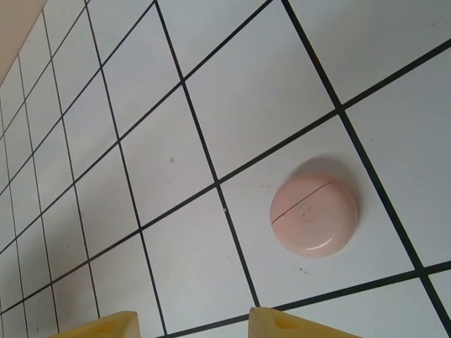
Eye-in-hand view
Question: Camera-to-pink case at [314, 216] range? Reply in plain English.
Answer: Relative to the camera, the pink case at [314, 216] sits at a depth of 183 mm.

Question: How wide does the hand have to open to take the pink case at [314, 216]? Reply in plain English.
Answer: From the image, the width of the pink case at [314, 216] is estimated at 49 mm.

